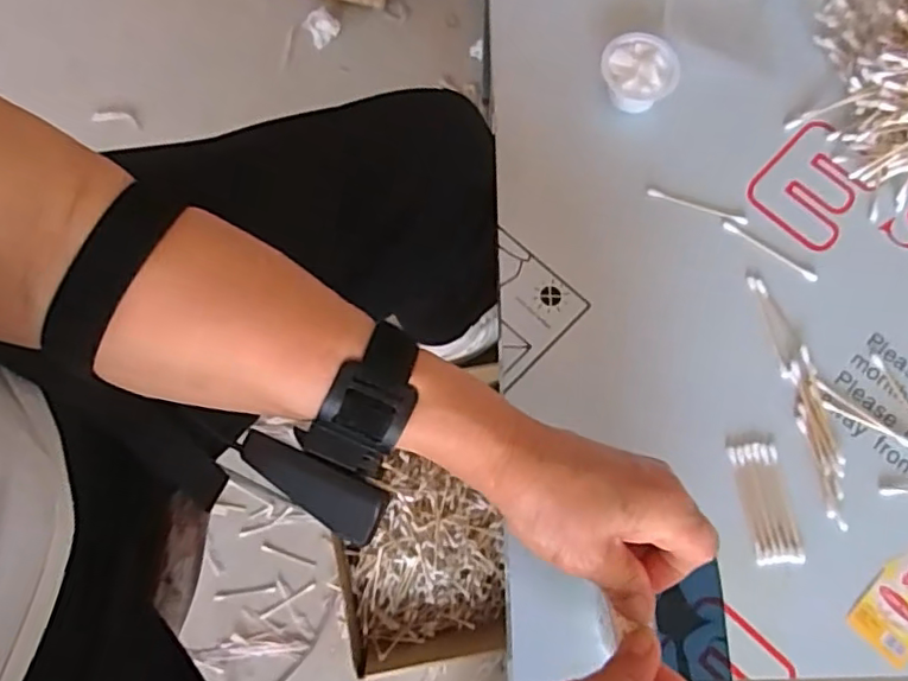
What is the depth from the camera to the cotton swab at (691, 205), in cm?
48.4
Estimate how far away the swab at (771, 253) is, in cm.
47.6
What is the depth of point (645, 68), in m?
0.483
